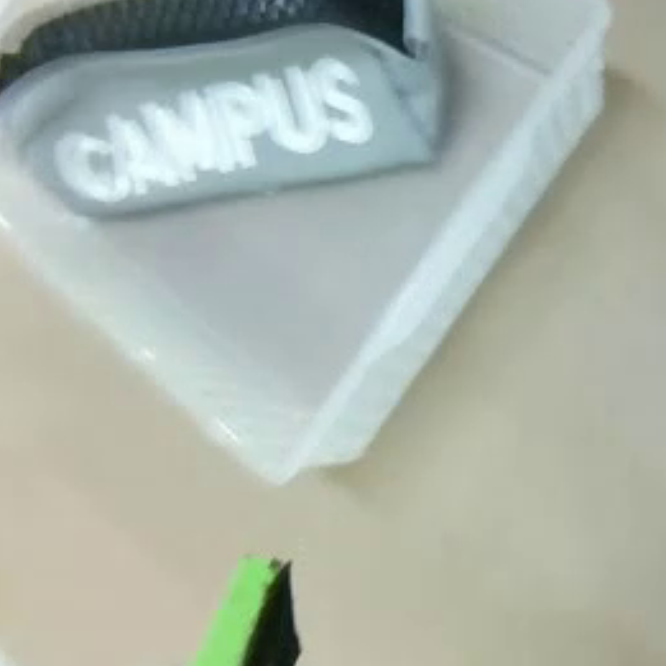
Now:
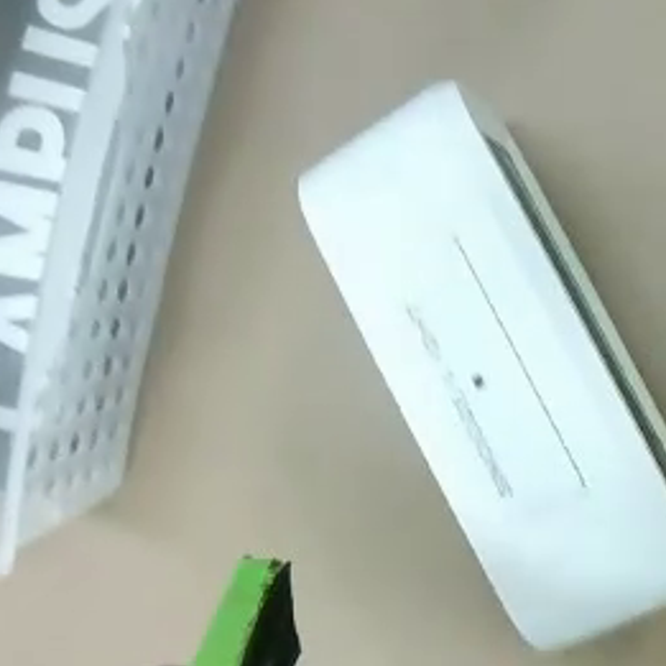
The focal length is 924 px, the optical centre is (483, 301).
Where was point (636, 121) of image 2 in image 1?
out of view
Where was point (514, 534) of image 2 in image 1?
out of view
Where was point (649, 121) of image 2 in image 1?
out of view
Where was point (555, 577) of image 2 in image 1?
out of view
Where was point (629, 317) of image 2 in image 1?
out of view
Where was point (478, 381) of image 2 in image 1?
out of view
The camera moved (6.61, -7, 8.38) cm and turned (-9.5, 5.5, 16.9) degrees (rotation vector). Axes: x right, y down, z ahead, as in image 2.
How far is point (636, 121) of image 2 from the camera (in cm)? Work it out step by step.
Match in image 1: out of view, so can't triangulate
Estimated depth ≈ 27.5 cm
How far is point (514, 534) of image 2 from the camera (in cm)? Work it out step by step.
Match in image 1: out of view, so can't triangulate
Estimated depth ≈ 20.9 cm
